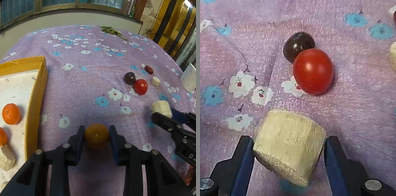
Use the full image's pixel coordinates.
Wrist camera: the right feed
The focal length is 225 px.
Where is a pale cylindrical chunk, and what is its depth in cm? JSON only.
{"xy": [289, 147], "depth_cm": 10.3}
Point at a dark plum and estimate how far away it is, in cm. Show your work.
Location: (298, 46)
Edge pixels: (283, 55), (310, 36)
Apparent size = sqrt((310 - 283)^2 + (55 - 36)^2) = 33 px
Physical size: about 2.7 cm
Depth = focal length * physical size / apparent size = 225 * 2.7 / 33 = 18.4 cm
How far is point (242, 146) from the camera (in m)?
0.105
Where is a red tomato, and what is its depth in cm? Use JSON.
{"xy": [313, 71], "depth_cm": 15.2}
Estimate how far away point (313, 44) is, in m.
0.181
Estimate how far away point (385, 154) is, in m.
0.127
